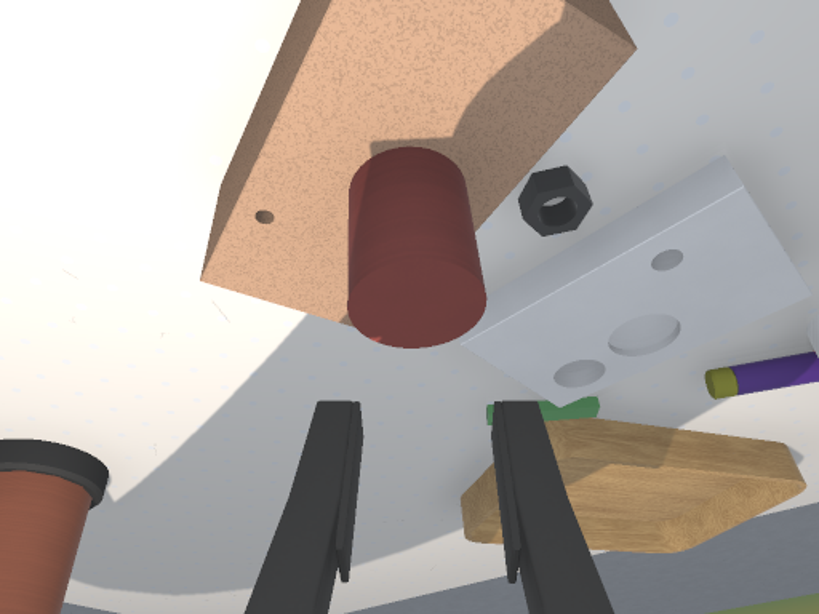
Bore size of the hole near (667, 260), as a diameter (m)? 0.014
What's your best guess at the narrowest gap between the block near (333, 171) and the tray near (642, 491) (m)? 0.207
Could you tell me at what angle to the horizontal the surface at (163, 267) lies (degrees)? 0
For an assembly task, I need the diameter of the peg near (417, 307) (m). 0.038
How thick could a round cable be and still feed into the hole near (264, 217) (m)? 0.006
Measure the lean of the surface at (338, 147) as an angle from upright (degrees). 90
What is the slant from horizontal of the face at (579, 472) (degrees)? 0
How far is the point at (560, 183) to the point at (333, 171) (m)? 0.107
